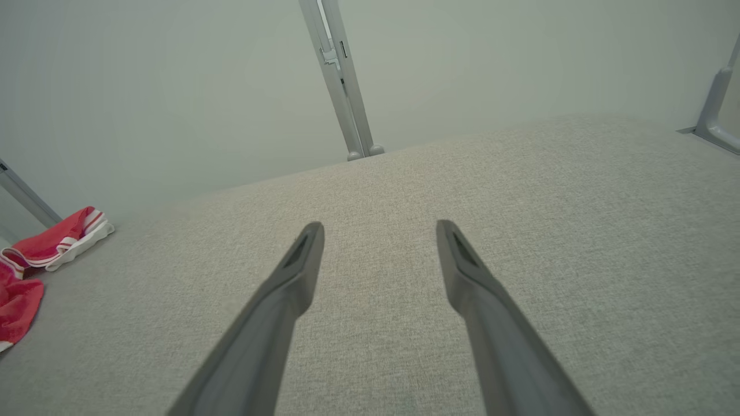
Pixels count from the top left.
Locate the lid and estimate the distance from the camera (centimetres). Can't see any lid
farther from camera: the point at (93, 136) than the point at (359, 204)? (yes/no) Yes
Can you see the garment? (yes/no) Yes
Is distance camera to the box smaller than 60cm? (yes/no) No box in view
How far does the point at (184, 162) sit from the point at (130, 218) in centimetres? 31.9
